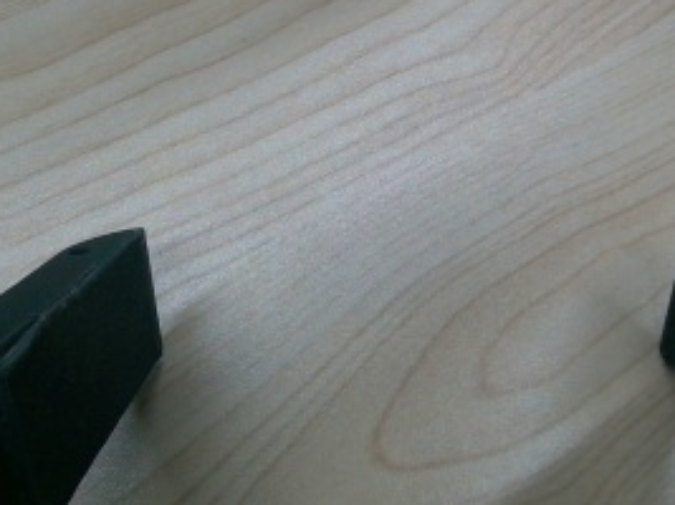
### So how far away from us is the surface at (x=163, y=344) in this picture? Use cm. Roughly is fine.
Roughly 10 cm.

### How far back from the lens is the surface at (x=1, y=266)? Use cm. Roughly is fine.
Roughly 11 cm.

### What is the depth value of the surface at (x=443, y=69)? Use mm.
Roughly 125 mm.

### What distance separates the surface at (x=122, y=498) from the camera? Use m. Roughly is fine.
Roughly 0.09 m.

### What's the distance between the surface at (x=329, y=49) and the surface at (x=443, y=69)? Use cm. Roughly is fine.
Roughly 3 cm.

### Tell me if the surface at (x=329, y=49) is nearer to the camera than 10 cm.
No.

